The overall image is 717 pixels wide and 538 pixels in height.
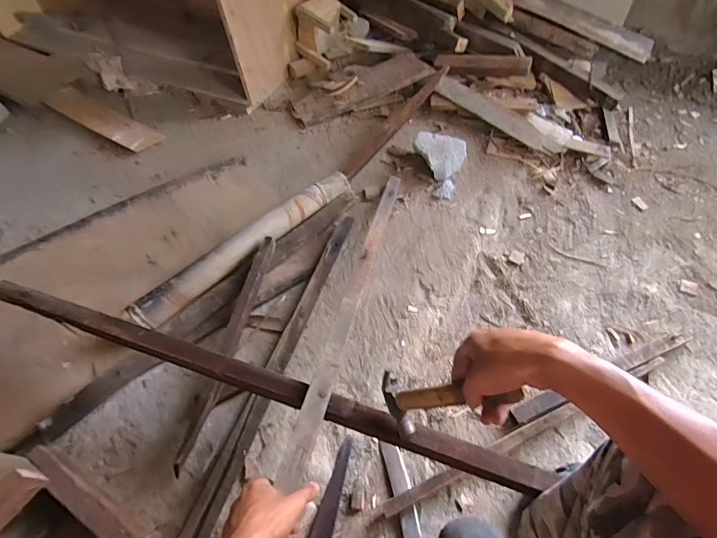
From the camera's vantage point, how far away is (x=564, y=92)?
1.20m

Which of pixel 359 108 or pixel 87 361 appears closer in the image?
pixel 87 361

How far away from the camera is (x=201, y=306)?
0.87 metres

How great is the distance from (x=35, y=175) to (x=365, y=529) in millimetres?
1207

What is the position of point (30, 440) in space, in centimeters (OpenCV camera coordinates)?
(-53.7, 28.4, 74.2)

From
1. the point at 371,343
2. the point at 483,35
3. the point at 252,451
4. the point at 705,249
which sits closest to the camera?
the point at 252,451

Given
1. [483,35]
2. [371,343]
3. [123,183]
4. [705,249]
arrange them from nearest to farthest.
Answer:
[371,343] → [705,249] → [123,183] → [483,35]

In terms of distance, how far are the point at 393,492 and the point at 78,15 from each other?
5.858 feet

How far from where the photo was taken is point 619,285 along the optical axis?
90.5 centimetres

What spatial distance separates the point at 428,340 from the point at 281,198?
0.54 m

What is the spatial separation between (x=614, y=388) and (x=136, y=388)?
80.9cm

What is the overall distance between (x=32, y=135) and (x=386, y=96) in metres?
1.02

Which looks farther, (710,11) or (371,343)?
(710,11)

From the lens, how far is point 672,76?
1.28 meters

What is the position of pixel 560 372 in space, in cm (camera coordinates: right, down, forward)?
(16.8, 8.6, 32.5)

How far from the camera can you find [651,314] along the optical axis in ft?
2.85

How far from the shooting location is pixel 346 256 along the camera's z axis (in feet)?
3.13

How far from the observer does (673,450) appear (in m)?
0.28

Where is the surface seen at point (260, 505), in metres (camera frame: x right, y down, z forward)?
(-0.101, 0.251, 0.450)

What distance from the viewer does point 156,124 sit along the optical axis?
1.27 metres

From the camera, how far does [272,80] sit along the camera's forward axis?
51.25 inches

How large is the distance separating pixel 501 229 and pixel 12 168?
131.1 centimetres
